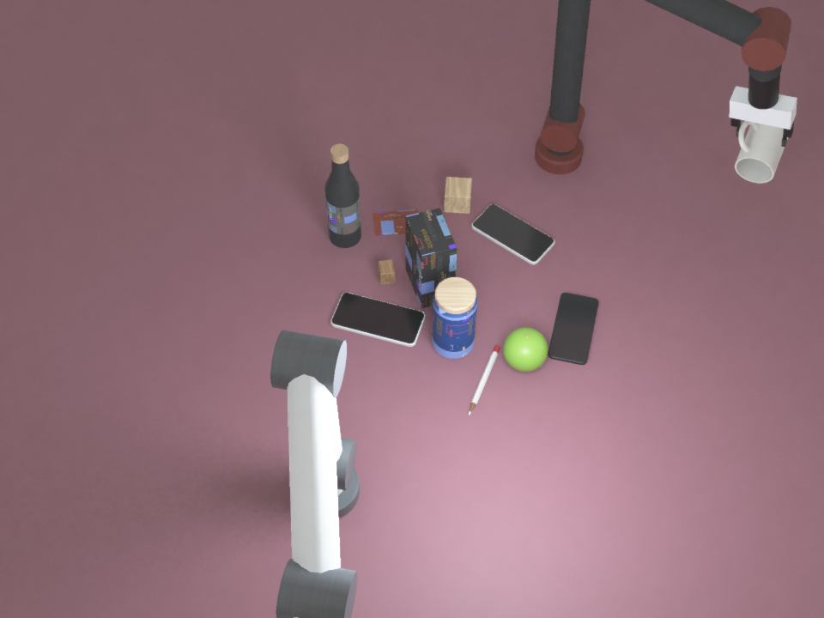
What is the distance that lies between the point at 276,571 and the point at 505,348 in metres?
0.531

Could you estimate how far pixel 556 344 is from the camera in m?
2.194

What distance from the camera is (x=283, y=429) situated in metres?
2.106

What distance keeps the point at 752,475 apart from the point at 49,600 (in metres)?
1.123

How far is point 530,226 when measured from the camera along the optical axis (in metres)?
2.345

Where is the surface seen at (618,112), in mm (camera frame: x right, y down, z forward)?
(410, -389, 2522)

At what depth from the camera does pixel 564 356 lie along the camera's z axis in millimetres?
2180

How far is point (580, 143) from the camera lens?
2.427 m

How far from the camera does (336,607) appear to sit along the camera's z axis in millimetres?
1551

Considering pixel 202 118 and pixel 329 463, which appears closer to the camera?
pixel 329 463

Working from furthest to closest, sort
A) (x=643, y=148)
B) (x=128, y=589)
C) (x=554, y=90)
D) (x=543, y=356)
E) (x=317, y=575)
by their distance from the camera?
(x=643, y=148) > (x=554, y=90) > (x=543, y=356) > (x=128, y=589) > (x=317, y=575)

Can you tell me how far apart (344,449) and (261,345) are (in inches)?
14.10

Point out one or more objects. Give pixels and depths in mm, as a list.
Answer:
- phone (573,329): 2213 mm
- card (390,221): 2360 mm

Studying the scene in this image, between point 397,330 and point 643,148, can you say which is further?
point 643,148

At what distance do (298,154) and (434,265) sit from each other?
45.8 centimetres

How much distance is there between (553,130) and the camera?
2344 mm

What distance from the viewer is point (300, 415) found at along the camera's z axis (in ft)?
5.406

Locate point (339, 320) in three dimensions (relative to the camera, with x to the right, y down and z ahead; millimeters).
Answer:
(-127, 20, 2223)
